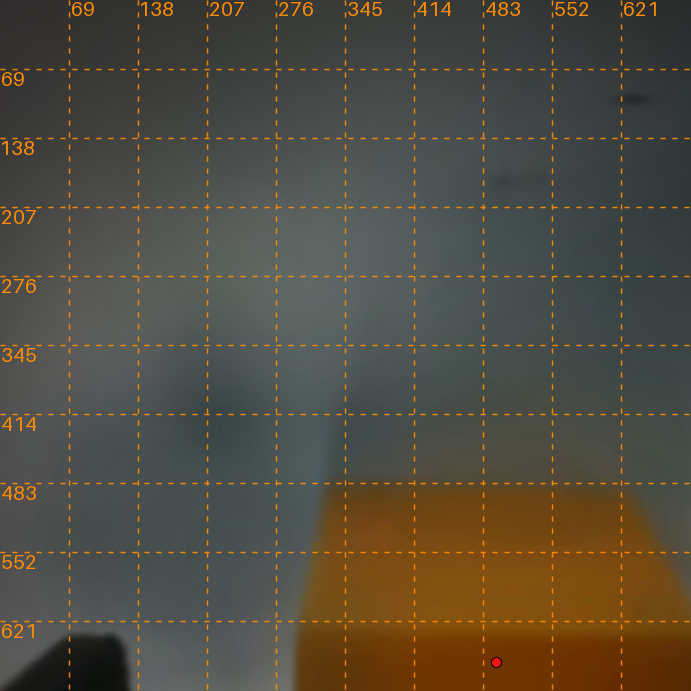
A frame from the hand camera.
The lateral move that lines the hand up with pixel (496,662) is 2 mm right.
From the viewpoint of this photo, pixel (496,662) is 102 mm away.
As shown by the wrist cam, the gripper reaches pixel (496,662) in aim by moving up.
